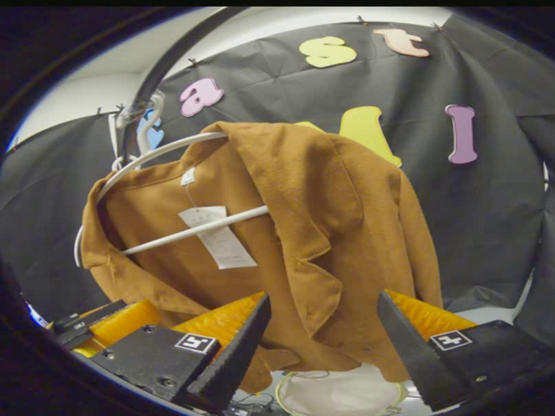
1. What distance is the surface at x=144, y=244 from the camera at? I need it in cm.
20.3 cm
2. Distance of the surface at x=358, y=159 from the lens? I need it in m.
0.149 m
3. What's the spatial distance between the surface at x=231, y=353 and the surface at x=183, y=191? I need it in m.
0.162 m
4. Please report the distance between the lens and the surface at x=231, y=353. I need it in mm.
69 mm
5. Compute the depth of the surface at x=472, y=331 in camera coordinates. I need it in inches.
2.0 in
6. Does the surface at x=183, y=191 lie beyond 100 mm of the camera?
Yes
